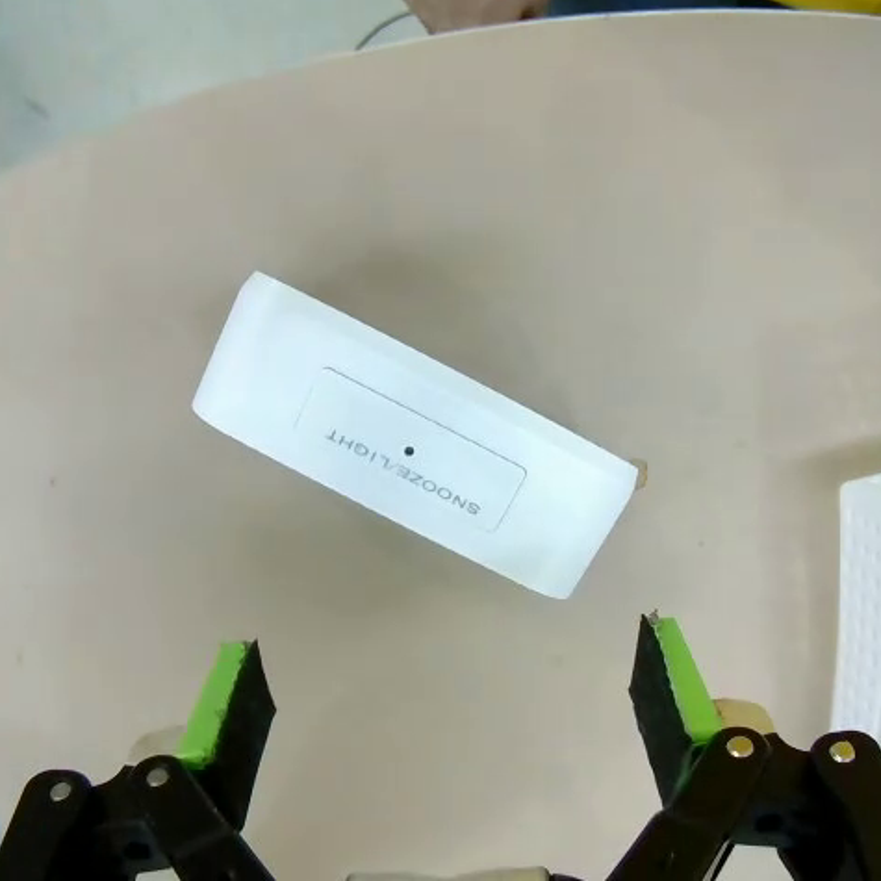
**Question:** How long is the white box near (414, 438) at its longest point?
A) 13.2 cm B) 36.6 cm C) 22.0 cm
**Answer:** A

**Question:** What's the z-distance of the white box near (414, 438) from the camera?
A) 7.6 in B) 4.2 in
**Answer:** A

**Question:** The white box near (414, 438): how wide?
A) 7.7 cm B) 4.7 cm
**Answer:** B

